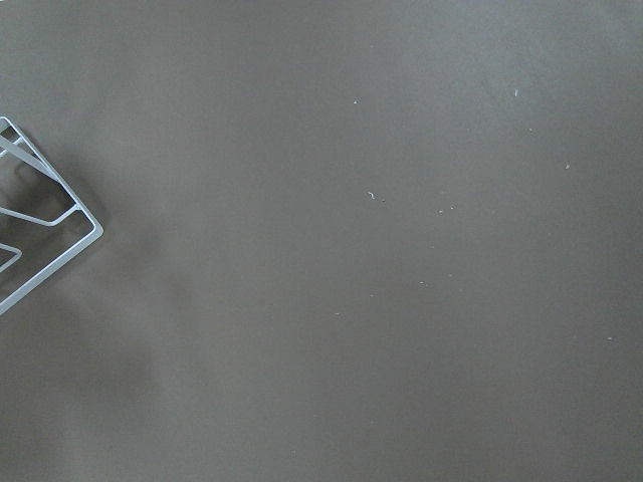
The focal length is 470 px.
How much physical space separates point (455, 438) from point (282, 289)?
18.0 cm

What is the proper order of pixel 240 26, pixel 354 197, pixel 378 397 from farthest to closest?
pixel 240 26 > pixel 354 197 > pixel 378 397

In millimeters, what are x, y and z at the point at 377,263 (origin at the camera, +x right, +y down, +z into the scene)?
(46, 17, 392)

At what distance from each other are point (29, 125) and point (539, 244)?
0.454 metres

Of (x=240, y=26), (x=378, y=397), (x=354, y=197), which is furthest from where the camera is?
(x=240, y=26)

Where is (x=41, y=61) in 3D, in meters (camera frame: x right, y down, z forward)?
(-0.253, -0.165, 0.420)

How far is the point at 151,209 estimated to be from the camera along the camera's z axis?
1.300 feet

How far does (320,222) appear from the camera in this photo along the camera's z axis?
39.8 centimetres

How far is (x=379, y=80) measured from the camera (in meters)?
0.425

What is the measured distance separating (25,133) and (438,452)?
1.435 feet

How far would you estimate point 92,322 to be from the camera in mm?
377

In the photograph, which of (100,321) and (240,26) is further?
(240,26)

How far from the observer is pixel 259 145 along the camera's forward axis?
410 millimetres

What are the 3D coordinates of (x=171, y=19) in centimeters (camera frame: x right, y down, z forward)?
(-13.9, -20.8, 43.2)

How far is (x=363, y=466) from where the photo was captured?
0.361m

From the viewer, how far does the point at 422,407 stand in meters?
0.371

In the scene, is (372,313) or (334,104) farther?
(334,104)

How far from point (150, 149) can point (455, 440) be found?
0.350m

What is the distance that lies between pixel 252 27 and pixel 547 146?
0.288 metres

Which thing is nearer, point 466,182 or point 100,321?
point 100,321

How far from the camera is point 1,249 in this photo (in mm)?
380

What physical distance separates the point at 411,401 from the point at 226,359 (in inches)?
5.94

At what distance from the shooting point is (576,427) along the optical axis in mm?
371
